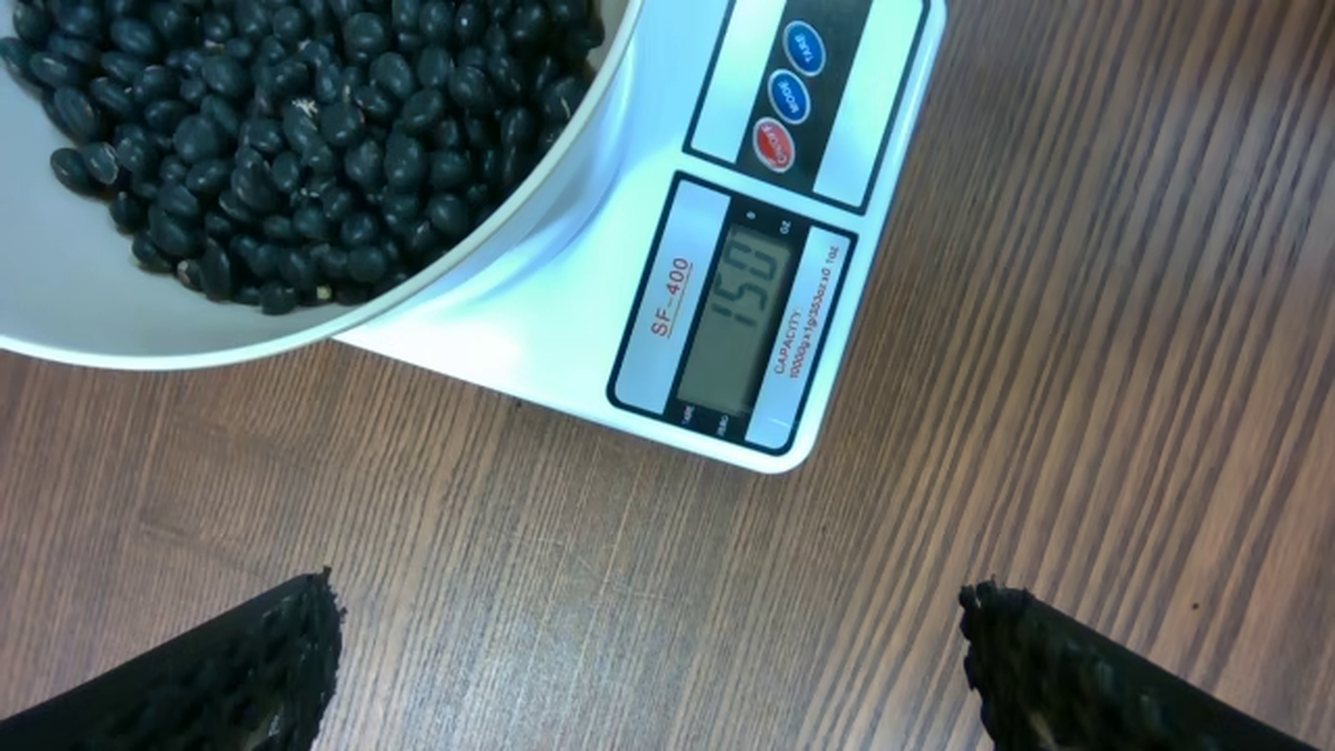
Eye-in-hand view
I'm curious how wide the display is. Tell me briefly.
For the display, the width is 21 mm.
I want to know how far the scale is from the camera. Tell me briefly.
The scale sits 188 mm from the camera.
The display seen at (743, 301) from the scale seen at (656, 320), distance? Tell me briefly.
The display seen at (743, 301) and the scale seen at (656, 320) are 25 mm apart.
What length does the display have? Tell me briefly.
The object referred to as the display is roughly 50 mm long.
